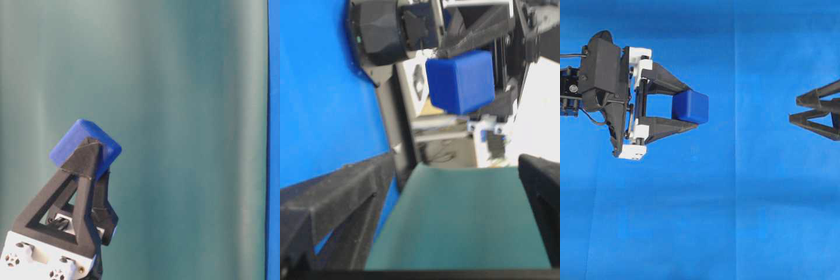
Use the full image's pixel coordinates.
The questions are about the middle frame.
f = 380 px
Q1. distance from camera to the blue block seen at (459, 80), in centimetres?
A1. About 27.3 cm.

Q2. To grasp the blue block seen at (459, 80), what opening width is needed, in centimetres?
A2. About 5.1 cm.

